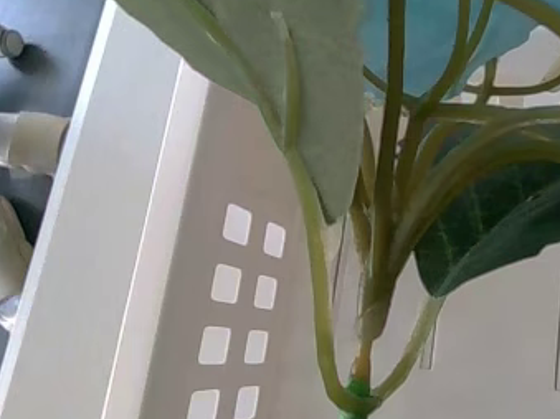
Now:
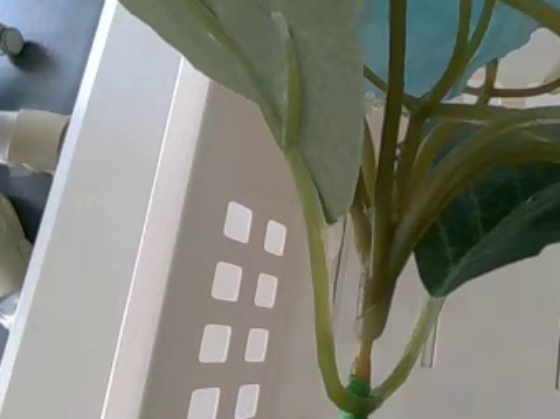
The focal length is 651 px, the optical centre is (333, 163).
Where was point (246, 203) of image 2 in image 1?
[245, 205]
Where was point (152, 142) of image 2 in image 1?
[152, 145]
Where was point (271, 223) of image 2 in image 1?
[270, 225]
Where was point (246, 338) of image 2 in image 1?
[246, 340]
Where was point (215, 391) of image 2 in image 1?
[215, 393]
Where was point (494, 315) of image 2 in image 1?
[493, 316]
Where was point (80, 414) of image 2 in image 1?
[80, 416]
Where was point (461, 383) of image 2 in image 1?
[460, 384]
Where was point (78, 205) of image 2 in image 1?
[78, 207]
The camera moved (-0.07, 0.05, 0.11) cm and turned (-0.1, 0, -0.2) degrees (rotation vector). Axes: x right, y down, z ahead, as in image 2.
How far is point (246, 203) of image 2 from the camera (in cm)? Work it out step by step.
In image 1: (245, 205)
Lens distortion: small
With the camera's turn undone = (245, 205) rotated by (0.1, 0, 0.2) degrees = (245, 204)
Parallax in x = 245 - 246 = -1 px, too small to triangulate
Depth by eye ~ 28.0 cm
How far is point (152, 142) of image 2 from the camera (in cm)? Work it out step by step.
In image 1: (152, 145)
Lens distortion: small
With the camera's turn undone = (152, 145) rotated by (0.1, 0, 0.2) degrees = (152, 143)
Parallax in y = 143 - 142 = 1 px, too small to triangulate
Depth by eye ~ 38.1 cm
